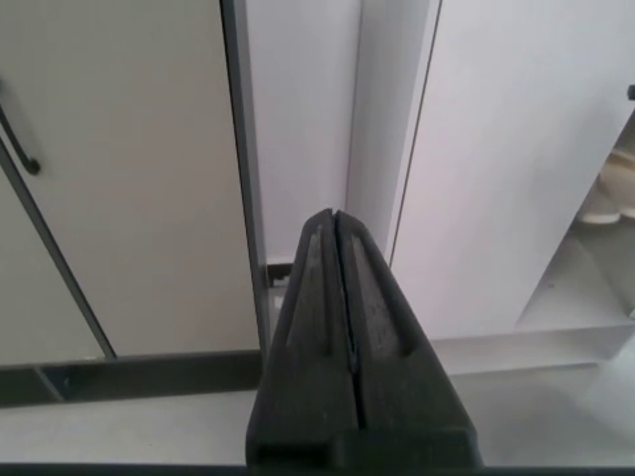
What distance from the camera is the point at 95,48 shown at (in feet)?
1.28

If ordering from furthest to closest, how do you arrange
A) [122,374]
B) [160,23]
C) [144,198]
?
[122,374] → [144,198] → [160,23]

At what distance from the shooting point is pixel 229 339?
694mm

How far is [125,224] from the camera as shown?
0.52 meters

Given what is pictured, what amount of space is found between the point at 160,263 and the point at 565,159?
0.52 meters

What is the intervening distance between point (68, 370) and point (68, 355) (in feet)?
0.36

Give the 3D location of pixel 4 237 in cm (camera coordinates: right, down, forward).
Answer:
(-39.0, -0.1, 51.8)

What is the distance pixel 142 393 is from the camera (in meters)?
0.78

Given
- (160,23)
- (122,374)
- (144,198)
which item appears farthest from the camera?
(122,374)

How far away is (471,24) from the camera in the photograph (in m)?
0.40

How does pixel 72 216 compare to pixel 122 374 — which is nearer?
pixel 72 216

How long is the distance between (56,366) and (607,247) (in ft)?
3.41

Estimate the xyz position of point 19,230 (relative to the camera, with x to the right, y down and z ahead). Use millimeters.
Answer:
(-368, -9, 515)

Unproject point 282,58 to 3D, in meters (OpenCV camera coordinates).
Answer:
(-0.055, -0.278, 0.670)

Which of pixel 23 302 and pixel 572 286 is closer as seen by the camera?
pixel 23 302

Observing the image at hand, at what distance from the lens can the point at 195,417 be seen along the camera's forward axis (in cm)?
76.4

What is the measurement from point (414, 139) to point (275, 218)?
1.454 feet

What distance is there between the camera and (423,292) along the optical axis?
2.185 ft

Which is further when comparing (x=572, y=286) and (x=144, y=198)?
(x=572, y=286)

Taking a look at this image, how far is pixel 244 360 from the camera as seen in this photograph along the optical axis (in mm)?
823

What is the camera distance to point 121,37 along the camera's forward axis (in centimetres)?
38.6

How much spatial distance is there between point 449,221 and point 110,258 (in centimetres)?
44.7

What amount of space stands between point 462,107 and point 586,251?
1.998ft
